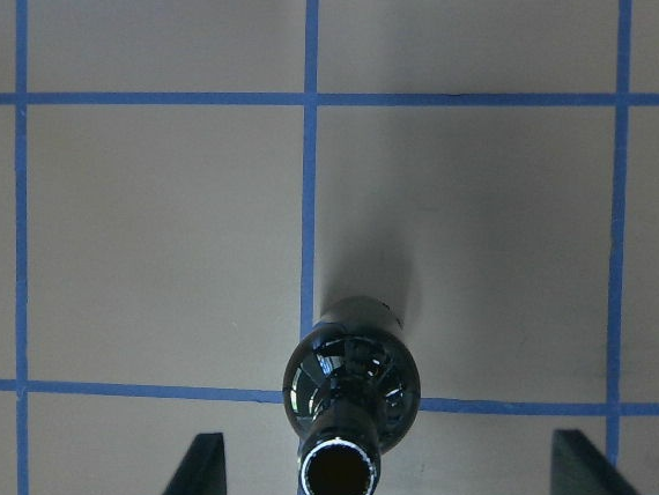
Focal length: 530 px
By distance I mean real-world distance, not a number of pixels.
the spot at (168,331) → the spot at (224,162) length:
14.5 cm.
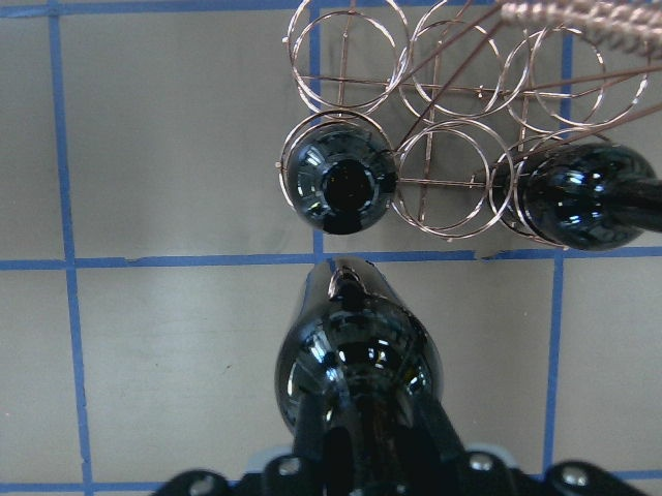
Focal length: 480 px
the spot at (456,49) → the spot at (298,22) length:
15.0 cm.
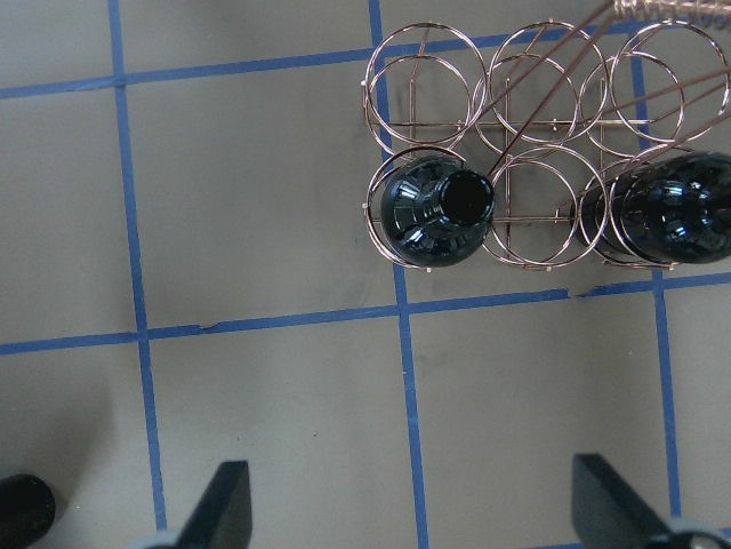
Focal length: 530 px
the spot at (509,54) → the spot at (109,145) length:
38.3 cm.
